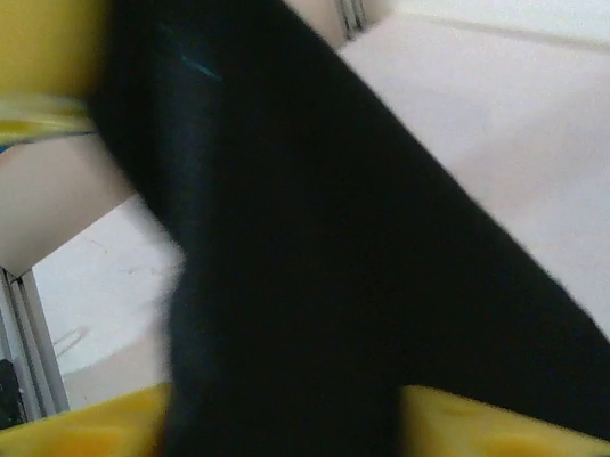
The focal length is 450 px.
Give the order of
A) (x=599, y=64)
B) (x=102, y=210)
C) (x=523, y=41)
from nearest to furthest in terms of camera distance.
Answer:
(x=599, y=64), (x=523, y=41), (x=102, y=210)

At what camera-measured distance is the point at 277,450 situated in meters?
0.070

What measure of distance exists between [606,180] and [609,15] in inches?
8.97

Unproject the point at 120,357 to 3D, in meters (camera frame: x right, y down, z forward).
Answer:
(-0.192, 0.134, 0.452)

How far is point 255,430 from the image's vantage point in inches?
2.72

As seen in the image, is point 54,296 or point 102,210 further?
point 102,210

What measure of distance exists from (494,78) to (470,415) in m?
0.574

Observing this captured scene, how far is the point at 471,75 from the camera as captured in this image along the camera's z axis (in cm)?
58.2

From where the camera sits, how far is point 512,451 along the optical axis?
71mm

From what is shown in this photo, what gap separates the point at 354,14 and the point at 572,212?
576 millimetres

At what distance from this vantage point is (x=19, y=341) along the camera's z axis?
522 mm

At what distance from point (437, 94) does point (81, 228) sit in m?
0.567

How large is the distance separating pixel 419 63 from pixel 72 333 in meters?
0.573

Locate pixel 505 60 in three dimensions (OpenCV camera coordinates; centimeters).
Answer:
(25.4, -21.2, 58.1)

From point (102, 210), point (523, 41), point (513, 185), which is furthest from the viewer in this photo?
point (102, 210)

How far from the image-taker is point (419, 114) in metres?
0.565

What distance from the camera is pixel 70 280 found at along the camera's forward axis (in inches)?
22.28

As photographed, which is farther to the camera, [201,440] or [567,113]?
[567,113]

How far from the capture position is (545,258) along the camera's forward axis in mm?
380

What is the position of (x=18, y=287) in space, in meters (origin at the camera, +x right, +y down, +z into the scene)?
(-0.406, 0.084, 0.615)

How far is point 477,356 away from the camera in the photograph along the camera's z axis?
103 millimetres

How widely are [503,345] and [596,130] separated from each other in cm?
44.3

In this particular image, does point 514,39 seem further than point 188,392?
Yes
